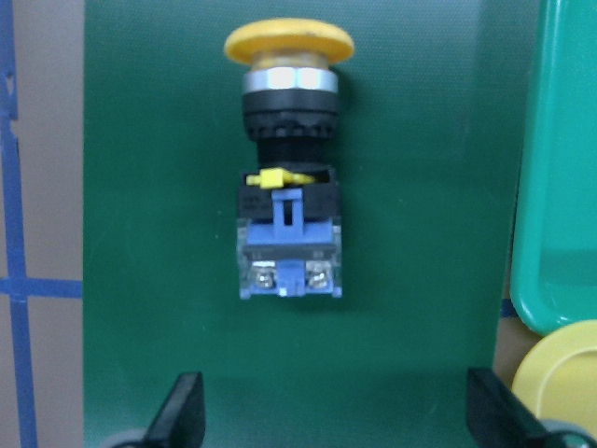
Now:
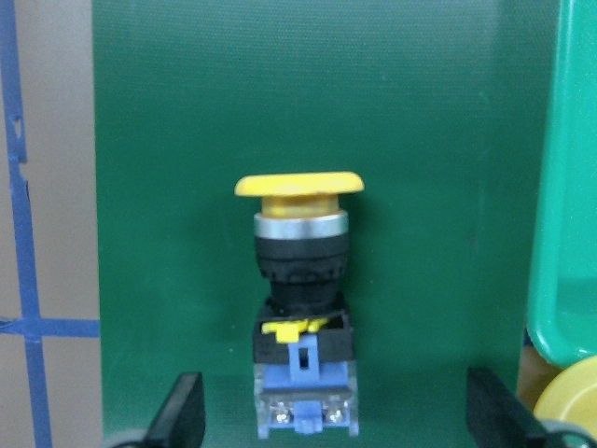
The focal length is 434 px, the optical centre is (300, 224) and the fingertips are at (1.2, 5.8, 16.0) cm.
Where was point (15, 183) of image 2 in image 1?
[5, 140]
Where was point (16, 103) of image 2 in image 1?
[9, 58]
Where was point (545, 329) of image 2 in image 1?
[527, 295]
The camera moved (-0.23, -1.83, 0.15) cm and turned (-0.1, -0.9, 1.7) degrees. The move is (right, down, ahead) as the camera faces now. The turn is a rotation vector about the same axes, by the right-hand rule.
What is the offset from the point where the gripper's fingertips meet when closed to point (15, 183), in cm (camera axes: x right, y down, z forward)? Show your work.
Same point in image 1: (5, 140)
Lens distortion: small
With the camera's turn undone = (5, 140) rotated by (0.1, 0.9, -1.7) degrees = (12, 149)
Shift in y = 149 - 183 = -34 px
Pixels from centre = 149 - 224 = -75 px
Depth = (focal length × move down - pixels from centre × move ahead) / shift = (434 × (-1.83) - (-75) × 0.15) / (-34) = (-794.22 - (-11.25)) / (-34) = -782.97 / (-34) = 23.0 cm
Right of the camera = (x - centre x) × depth / focal length = (15 - 300) × 23.0 / 434 = -15.1 cm
Down from the camera = (y - centre y) × depth / focal length = (183 - 224) × 23.0 / 434 = -2.2 cm
Offset = (right, down, depth) - fingertips = (-15.1, -2.2, 23.0) - (1.2, 5.8, 16.0) = (-16.3, -8.0, 7.0) cm
Would the fingertips close on that exact spot? no
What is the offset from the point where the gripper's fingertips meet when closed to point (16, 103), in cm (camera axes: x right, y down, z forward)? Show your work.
Same point in image 1: (9, 58)
Lens distortion: small
With the camera's turn undone = (9, 58) rotated by (0.1, 0.9, -1.7) degrees = (14, 67)
Shift in y = 67 - 103 = -36 px
Pixels from centre = 67 - 224 = -157 px
Depth = (focal length × move down - pixels from centre × move ahead) / shift = (434 × (-1.83) - (-157) × 0.15) / (-36) = (-794.22 - (-23.55)) / (-36) = -770.67 / (-36) = 21.4 cm
Right of the camera = (x - centre x) × depth / focal length = (16 - 300) × 21.4 / 434 = -14.0 cm
Down from the camera = (y - centre y) × depth / focal length = (103 - 224) × 21.4 / 434 = -6.0 cm
Offset = (right, down, depth) - fingertips = (-14.0, -6.0, 21.4) - (1.2, 5.8, 16.0) = (-15.2, -11.8, 5.4) cm
Would the fingertips close on that exact spot? no
